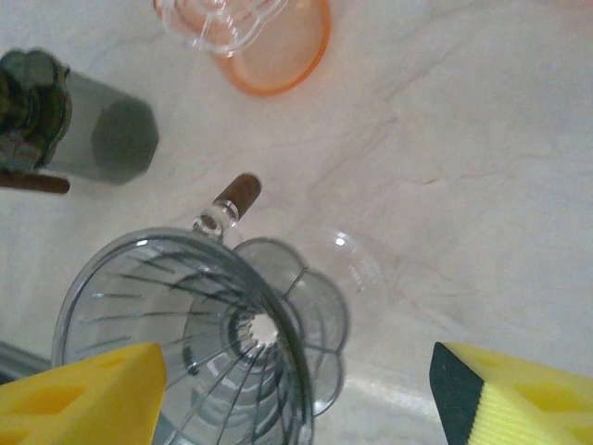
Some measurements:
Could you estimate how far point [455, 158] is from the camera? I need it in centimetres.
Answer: 26.0
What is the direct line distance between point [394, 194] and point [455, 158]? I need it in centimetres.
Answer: 4.9
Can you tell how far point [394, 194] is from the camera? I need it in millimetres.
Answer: 275
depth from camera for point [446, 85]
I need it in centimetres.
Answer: 26.3
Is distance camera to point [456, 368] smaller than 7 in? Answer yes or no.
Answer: yes
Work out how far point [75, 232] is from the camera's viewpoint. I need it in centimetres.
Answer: 39.2
